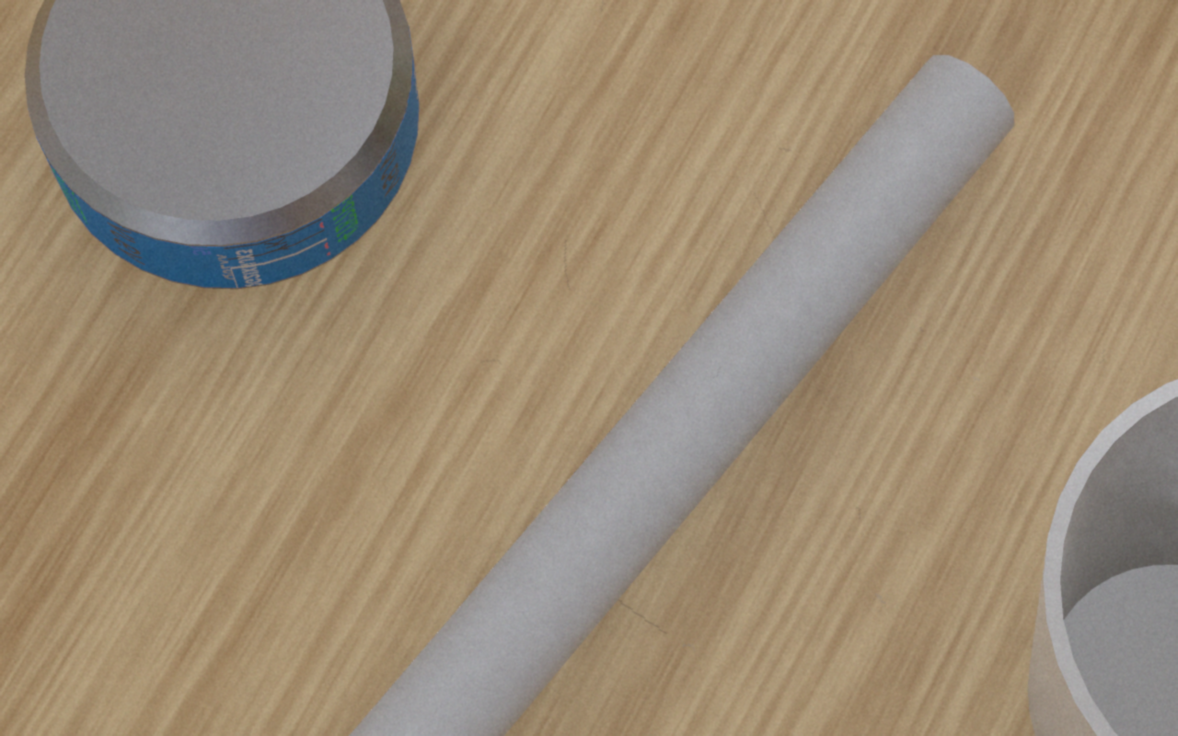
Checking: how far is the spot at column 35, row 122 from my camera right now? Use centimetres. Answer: 54.8
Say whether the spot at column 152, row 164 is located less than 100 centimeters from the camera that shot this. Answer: yes
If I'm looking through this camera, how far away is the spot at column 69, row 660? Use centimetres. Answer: 54.2
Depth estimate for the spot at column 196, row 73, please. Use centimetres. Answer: 54.9
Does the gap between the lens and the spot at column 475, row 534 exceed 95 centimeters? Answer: no
